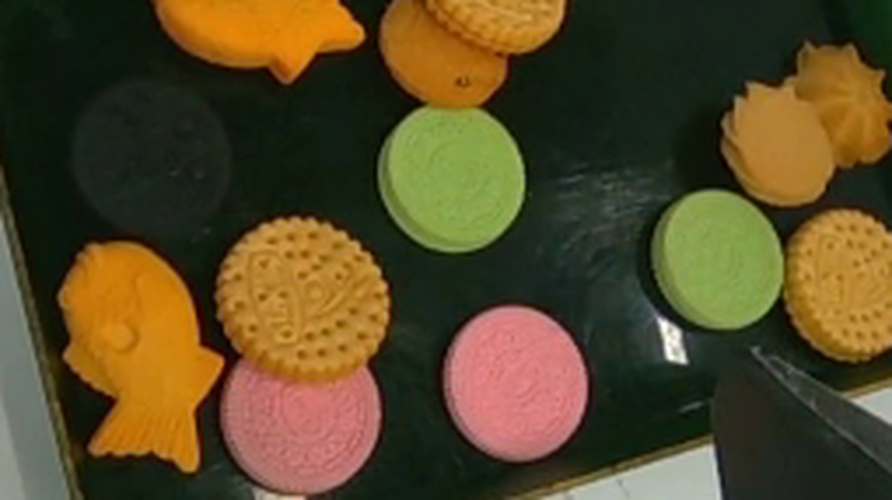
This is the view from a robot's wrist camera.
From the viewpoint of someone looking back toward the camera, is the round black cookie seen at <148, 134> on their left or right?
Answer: right
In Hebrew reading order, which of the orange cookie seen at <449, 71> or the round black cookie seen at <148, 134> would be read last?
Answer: the round black cookie
